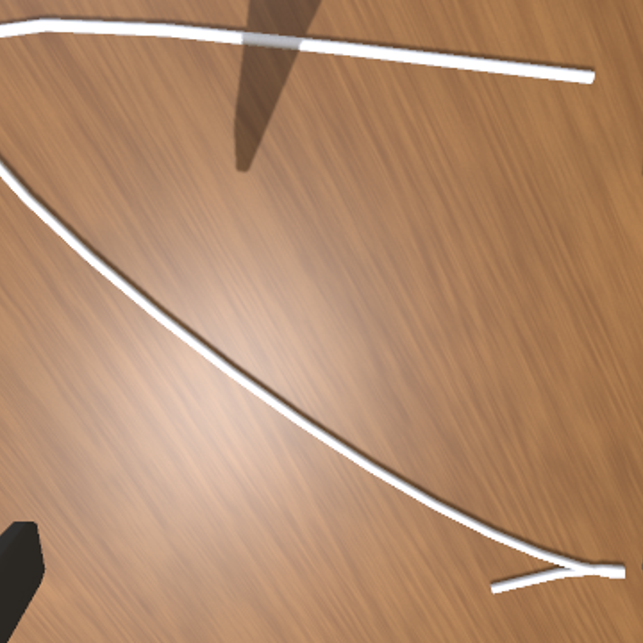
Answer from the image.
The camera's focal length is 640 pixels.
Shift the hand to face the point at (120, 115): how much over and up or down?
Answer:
Left by 6.6 cm, then up by 7.2 cm
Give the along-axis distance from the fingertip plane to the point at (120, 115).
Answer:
11.2 cm
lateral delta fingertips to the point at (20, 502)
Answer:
Left by 11.9 cm
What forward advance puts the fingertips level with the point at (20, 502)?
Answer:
11.5 cm
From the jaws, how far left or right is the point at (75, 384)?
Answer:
Left by 9.1 cm
